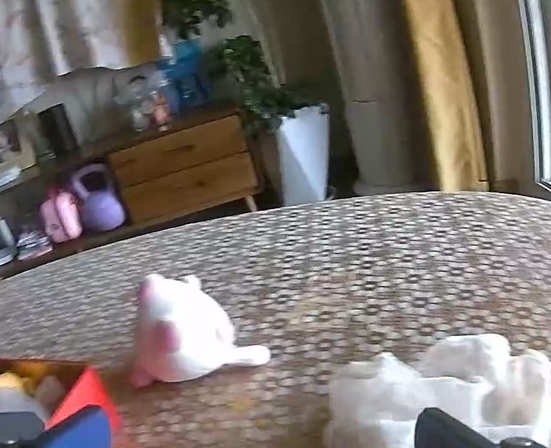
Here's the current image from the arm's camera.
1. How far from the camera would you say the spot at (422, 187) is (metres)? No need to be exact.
Somewhere near 1.8 m.
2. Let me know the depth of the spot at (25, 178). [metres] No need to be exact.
1.8 m.
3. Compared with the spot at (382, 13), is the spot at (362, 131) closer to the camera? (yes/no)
no
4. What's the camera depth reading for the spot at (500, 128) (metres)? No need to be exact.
The camera is 1.6 m from the spot at (500, 128).
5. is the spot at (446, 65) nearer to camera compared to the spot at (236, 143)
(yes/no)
yes
